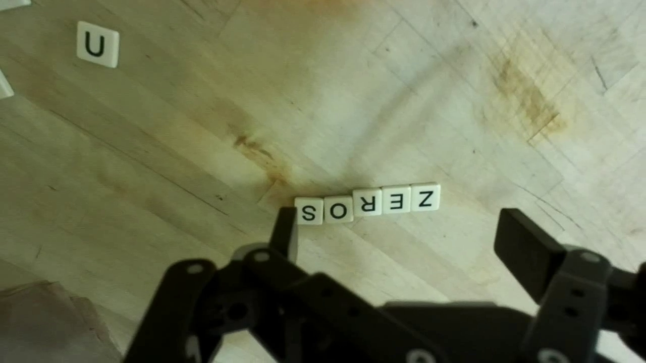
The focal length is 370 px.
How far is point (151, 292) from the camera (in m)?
0.269
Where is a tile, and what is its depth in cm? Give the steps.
Location: (97, 39)
Opposite edges: (92, 62), (102, 27)
Span in pixels = √((102 - 92)² + (62 - 27)²) = 36 px
Physical span ≈ 1.9 cm
Distance = focal length × physical span / span in pixels = 370 × 1.9 / 36 = 19.5 cm
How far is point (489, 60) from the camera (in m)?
0.205
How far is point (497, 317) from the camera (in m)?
0.091
